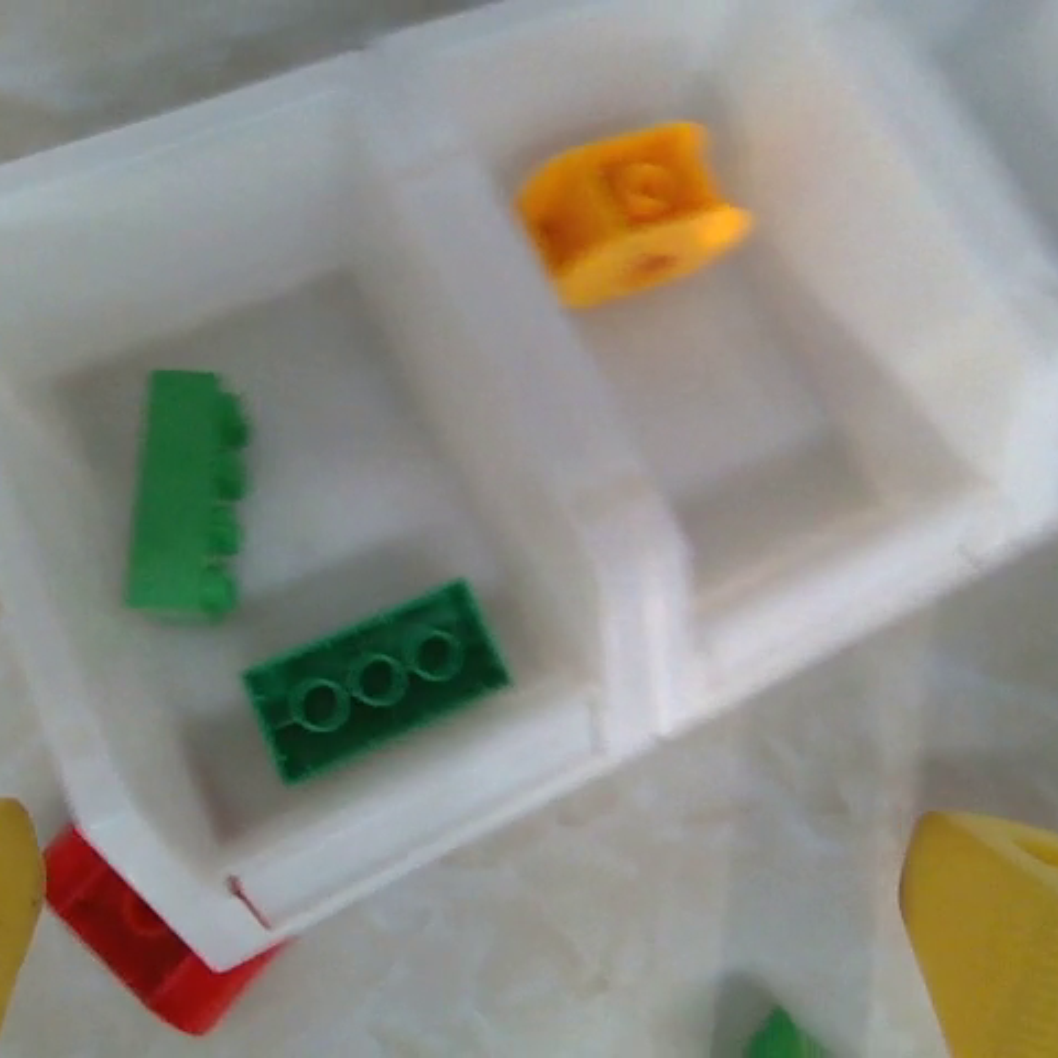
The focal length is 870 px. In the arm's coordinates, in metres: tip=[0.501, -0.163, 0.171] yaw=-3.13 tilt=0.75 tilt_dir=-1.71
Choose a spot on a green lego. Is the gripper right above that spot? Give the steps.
Green lego: pixel (382, 677)
Spot straight below the gripper: (402, 820)
Gap right in the picture ≈ -0.005 m
Gap up in the picture ≈ 0.035 m
Picture right, in the arm's axes = (cos(yaw), sin(yaw)) = (cos(-3.13), sin(-3.13)) = (-1.000, -0.012)
Picture up, in the arm's axes = (-sin(yaw), cos(yaw)) = (0.012, -1.000)
Move = gap right × picture right + gap up × picture up = -0.005 × (-1.000, -0.012) + 0.035 × (0.012, -1.000) = (0.005, -0.035) m
Goal = tip + move = (0.501, -0.163) + (0.005, -0.035) = (0.506, -0.198) m
Distance to move = √(0.005² + (-0.035)²) = 0.035 m
Lined up (within 0.02 m)? 0.035 ≥ 0.02, so no
